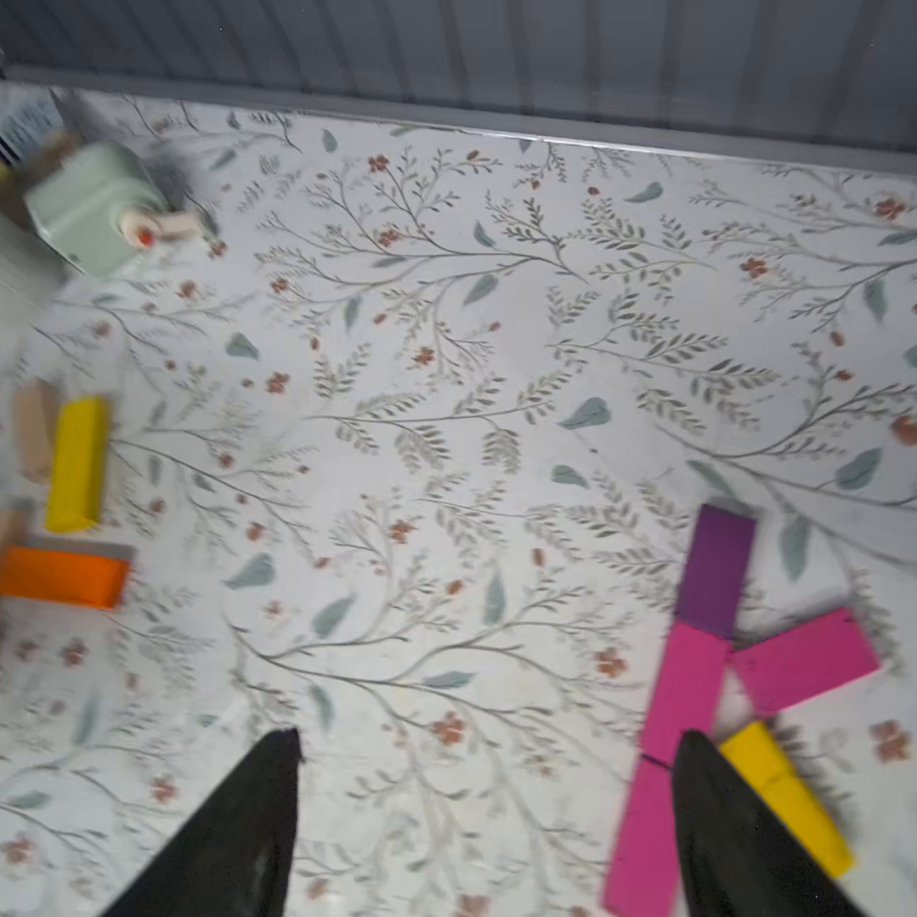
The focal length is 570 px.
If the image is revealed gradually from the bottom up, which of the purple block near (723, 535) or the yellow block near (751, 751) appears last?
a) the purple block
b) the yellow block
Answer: a)
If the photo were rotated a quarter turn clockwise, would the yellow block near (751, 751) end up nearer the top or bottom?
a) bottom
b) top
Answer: a)
